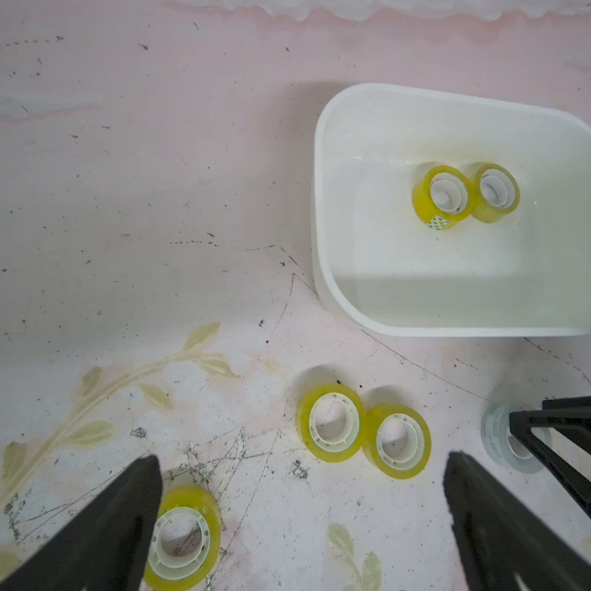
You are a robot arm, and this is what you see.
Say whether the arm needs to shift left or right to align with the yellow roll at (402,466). right
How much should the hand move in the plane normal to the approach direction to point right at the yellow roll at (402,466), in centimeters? 6.9 centimeters right and 11.9 centimeters down
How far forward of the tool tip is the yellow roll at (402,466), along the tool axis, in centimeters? 9.0 centimeters
